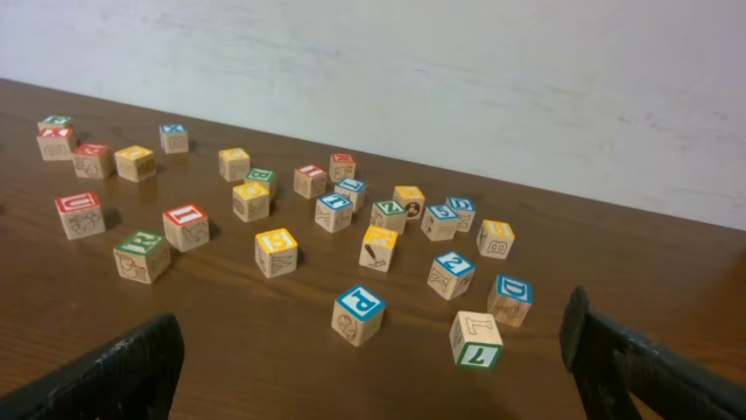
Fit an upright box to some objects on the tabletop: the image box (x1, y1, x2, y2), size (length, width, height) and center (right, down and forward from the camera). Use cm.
wooden alphabet block: [450, 312, 504, 369], [3.2, 2.9, 3.3], [8.0, 10.6, 30.2] cm
wooden alphabet block: [331, 285, 386, 346], [3.2, 2.9, 3.2], [-1.2, 8.7, 30.4] cm

